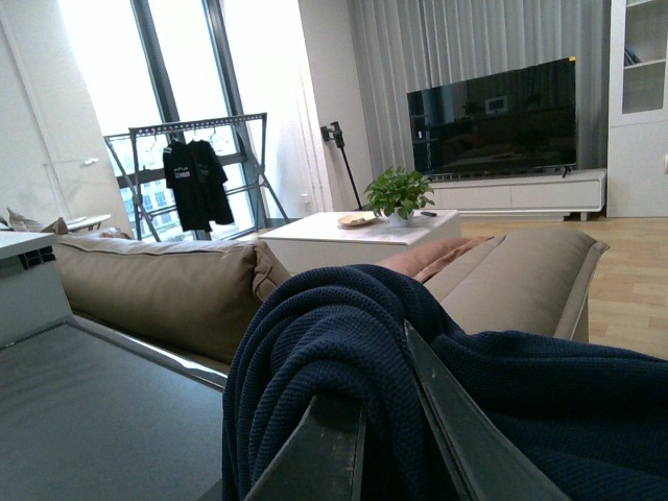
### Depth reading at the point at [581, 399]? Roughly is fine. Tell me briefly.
The range from the camera to the point at [581, 399] is 10cm.

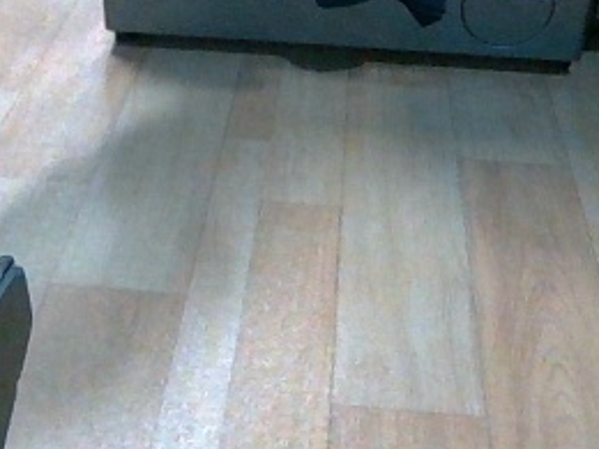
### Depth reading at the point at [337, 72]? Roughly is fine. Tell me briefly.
The range from the camera to the point at [337, 72] is 117cm.

